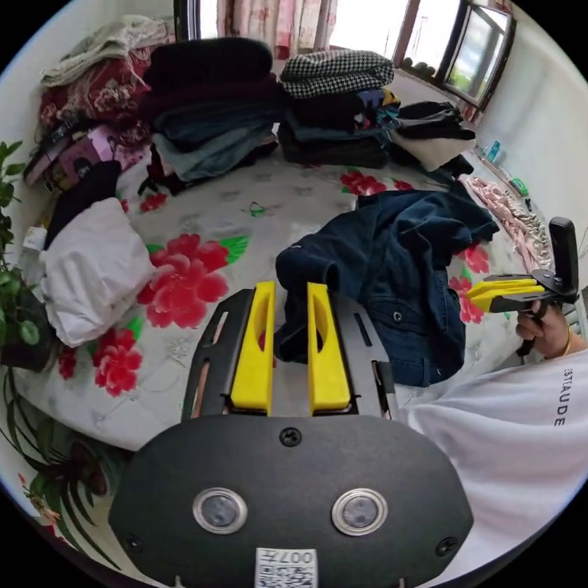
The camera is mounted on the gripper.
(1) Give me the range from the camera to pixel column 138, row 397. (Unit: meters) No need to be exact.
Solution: 0.26 m or so.
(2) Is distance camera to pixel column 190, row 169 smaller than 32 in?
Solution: Yes.
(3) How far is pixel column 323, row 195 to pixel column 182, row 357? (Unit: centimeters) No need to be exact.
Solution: It comes to 49 cm.
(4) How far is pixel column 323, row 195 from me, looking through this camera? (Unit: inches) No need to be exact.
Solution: About 19 in from the camera.
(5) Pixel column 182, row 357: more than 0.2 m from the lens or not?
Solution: Yes.
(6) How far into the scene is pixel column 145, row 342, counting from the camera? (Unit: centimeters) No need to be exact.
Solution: The camera is 30 cm from pixel column 145, row 342.
